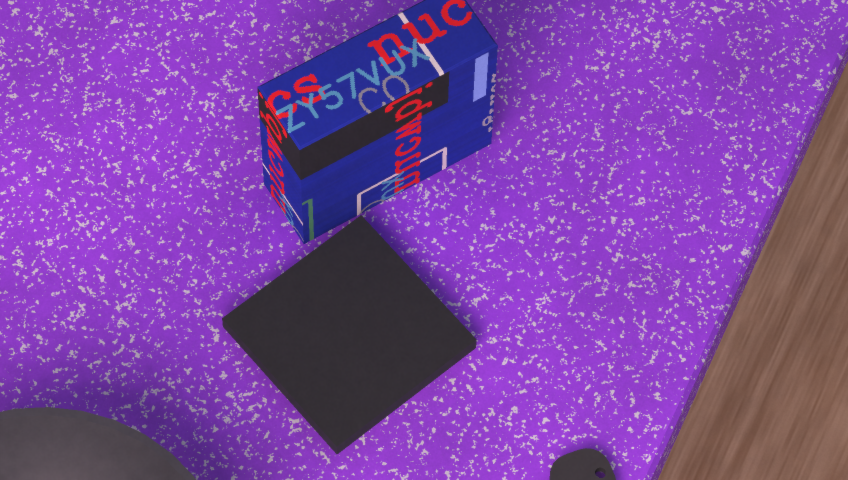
Seen from the camera, the tile at pixel (349, 334) lies at a depth of 1175 millimetres.
The box at pixel (377, 114) appears at a camera distance of 1142 millimetres.
The spot at pixel (355, 412) sits 1162 millimetres from the camera.
The spot at pixel (441, 328) sits 1176 millimetres from the camera.
Relative to the camera, the spot at pixel (355, 254) sits at a depth of 1189 millimetres.
The spot at pixel (412, 362) is at a depth of 1170 millimetres.
From the viewpoint of this photo, the spot at pixel (413, 131) is 1170 millimetres away.
